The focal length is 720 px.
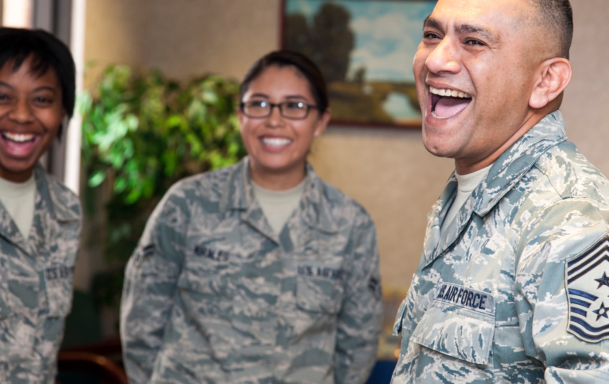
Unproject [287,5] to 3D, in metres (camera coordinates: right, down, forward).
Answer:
(-0.11, -1.30, 5.02)

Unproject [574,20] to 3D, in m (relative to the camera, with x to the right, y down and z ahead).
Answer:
(1.83, -1.17, 4.85)

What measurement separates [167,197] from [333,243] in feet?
1.73

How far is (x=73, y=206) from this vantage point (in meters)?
2.15

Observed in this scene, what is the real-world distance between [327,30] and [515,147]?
399cm

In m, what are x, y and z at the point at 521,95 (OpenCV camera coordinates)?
(0.34, -0.15, 1.14)

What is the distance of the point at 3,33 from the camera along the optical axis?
200 cm

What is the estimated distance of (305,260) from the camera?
2.16 m

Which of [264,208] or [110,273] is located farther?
[110,273]

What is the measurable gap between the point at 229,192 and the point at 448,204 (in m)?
1.02

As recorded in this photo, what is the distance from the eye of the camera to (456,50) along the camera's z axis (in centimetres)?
116

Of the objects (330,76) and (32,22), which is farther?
(330,76)

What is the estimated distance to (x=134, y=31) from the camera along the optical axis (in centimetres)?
496

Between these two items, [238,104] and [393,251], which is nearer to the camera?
[238,104]

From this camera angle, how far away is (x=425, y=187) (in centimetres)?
504

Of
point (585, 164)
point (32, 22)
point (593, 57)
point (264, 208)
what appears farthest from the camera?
point (593, 57)

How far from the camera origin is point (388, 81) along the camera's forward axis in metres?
4.99

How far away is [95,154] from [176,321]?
8.19 feet

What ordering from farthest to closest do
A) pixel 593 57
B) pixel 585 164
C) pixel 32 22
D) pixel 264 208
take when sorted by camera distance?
pixel 593 57
pixel 32 22
pixel 264 208
pixel 585 164

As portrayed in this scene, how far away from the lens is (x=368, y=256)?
2.26 metres

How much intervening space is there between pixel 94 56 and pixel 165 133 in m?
0.67

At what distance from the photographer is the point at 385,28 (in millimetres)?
4960

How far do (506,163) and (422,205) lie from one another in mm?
3933
